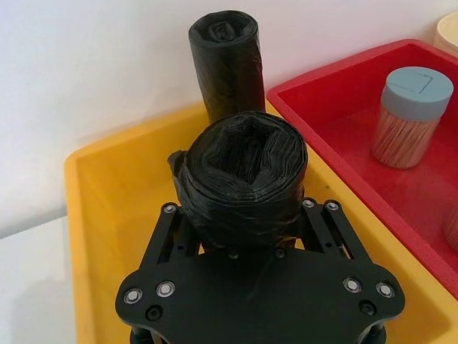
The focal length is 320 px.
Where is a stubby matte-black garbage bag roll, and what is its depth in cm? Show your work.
Pixel: (224, 37)
Endpoints: (196, 70), (260, 56)
Apparent size = √((260 − 196)² + (70 − 56)²) = 66 px
True size ≈ 4.0 cm
Distance from the camera = focal length × true size / apparent size = 320 × 4.0 / 66 = 19.4 cm
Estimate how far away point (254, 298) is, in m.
0.10
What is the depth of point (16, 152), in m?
0.26
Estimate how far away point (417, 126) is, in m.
0.26
